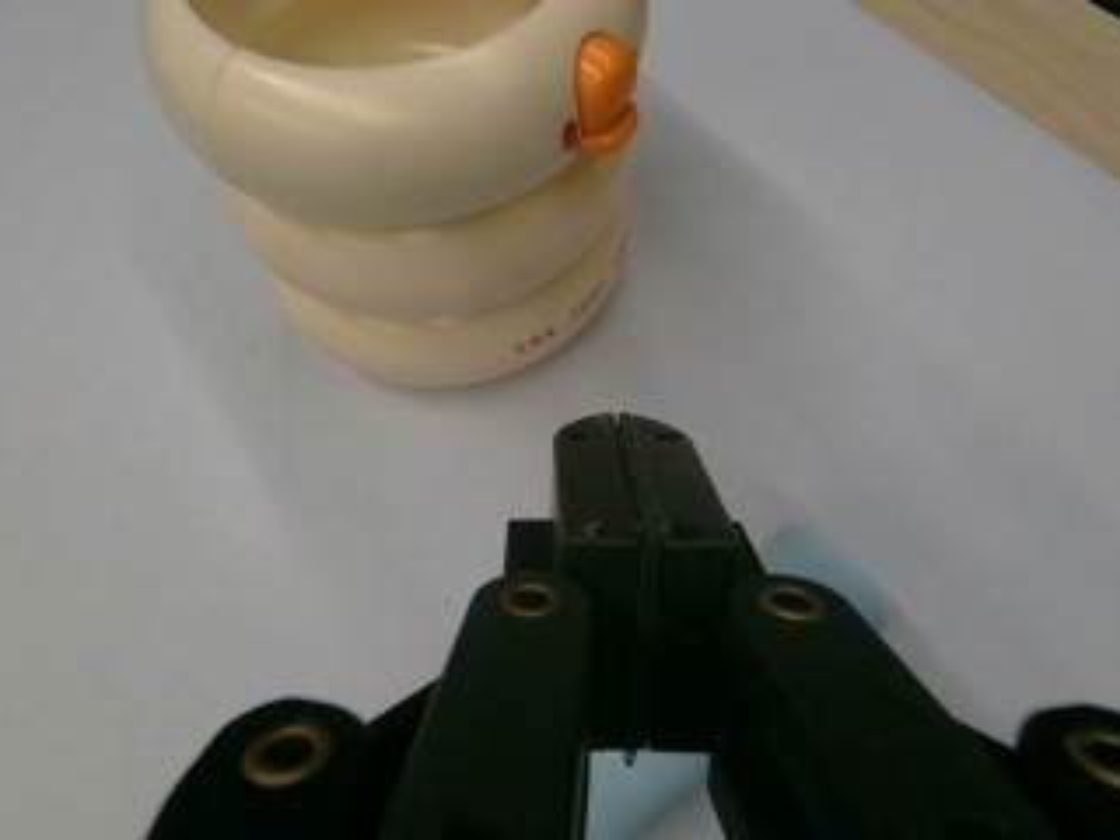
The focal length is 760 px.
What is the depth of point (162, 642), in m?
0.185
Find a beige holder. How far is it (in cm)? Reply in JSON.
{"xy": [407, 131], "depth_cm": 13.4}
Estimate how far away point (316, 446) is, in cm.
20.6
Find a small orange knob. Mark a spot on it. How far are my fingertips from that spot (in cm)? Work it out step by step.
Where the fingertips would meet: pixel (598, 464), depth ≈ 11.2 cm
Small orange knob: pixel (607, 61), depth ≈ 13.6 cm
Forward = object depth - fingertip depth = 13.6 - 11.2 = 2.4 cm
Right of the fingertips ≈ 0.3 cm
Down from the fingertips ≈ -7.1 cm
Total distance = √(forward² + right² + down²) = √(2.4² + 0.3² + (-7.1)²) = 7.5 cm
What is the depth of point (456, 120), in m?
0.134
